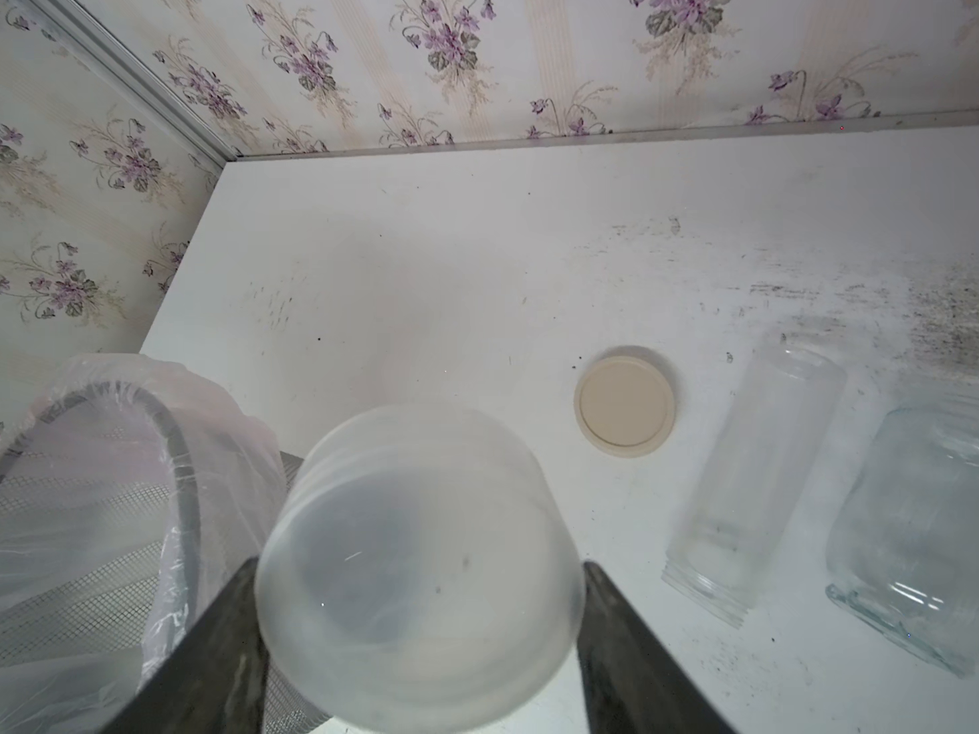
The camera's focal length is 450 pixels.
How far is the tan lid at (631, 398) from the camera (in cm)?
38.0
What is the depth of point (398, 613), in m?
0.084
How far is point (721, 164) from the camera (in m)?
0.440
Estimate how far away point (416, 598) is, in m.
0.084
